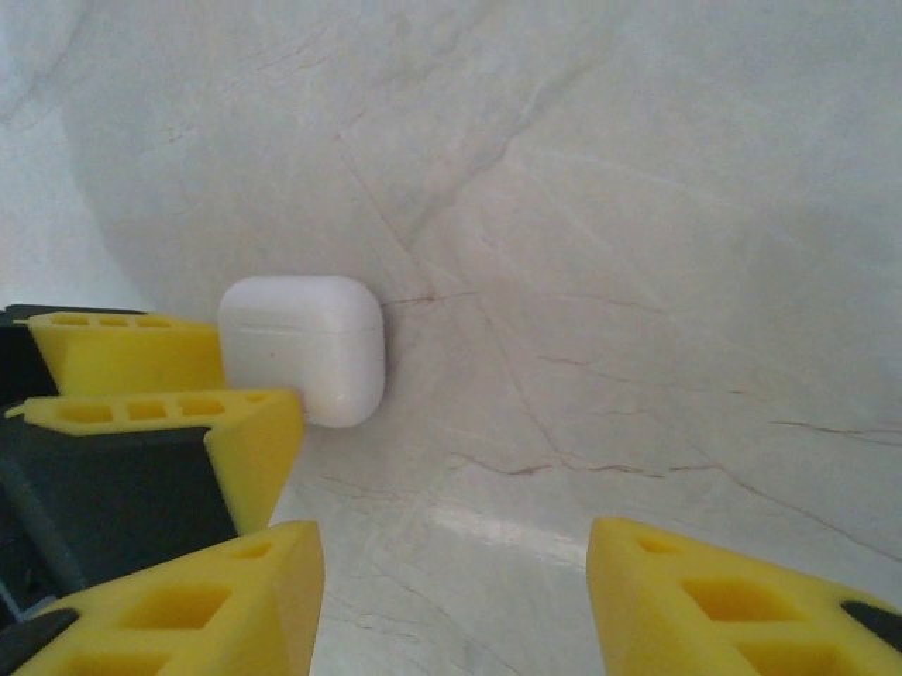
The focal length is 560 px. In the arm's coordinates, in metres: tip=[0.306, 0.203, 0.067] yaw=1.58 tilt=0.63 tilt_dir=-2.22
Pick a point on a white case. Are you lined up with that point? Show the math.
White case: at (303, 345)
Where the gripper would land if lowered vertically: (563, 458)
Error right in the picture ≈ -0.070 m
Error up in the picture ≈ 0.029 m
Picture right, in the arm's axes = (cos(yaw), sin(yaw)) = (cos(1.58), sin(1.58)) = (-0.009, 1.000)
Picture up, in the arm's axes = (-sin(yaw), cos(yaw)) = (-1.000, -0.009)
Move = error right · picture right + error up · picture up = -0.070 · (-0.009, 1.000) + 0.029 · (-1.000, -0.009) = (-0.028, -0.070) m
Target = tip + move = (0.306, 0.203) + (-0.028, -0.070) = (0.278, 0.133) m
Distance to move = √((-0.028)² + (-0.070)²) = 0.075 m
Lined up (within 0.02 m)? 0.075 ≥ 0.02, so no
